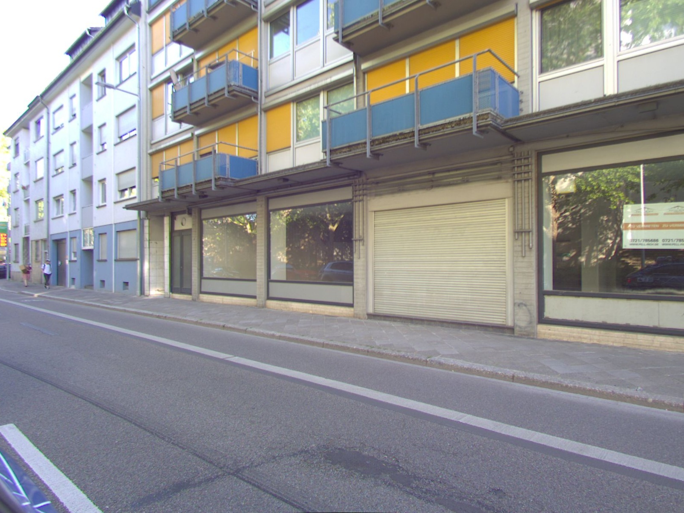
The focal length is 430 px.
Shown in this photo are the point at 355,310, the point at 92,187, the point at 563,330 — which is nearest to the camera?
the point at 563,330

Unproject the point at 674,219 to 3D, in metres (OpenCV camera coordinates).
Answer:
(5.14, -0.56, 6.54)

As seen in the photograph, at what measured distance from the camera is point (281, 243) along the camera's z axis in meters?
13.5

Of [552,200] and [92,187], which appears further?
[92,187]

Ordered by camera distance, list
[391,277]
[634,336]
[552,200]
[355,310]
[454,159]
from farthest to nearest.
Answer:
[355,310]
[391,277]
[454,159]
[552,200]
[634,336]

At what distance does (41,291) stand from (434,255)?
2544 cm

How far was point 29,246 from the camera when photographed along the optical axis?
113ft

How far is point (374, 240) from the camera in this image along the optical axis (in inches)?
409

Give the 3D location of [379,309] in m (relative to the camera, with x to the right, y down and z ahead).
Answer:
(0.91, 1.23, 10.25)

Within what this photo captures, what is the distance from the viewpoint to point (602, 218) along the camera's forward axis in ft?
38.9

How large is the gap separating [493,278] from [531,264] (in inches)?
31.5

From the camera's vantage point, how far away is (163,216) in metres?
18.3

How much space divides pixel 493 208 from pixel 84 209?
24396mm

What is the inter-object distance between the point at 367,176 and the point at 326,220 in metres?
9.97

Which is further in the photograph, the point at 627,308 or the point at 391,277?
the point at 391,277

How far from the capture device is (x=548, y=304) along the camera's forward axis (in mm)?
7717

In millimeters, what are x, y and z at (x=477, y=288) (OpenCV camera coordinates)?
(2741, 626, 8611)

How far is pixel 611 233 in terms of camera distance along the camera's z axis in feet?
44.3

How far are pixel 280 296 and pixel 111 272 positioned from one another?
12870mm

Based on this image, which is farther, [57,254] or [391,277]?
[57,254]

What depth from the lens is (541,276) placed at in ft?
25.7

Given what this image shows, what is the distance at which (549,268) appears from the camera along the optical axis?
802 cm

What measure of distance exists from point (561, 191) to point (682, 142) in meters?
1.87
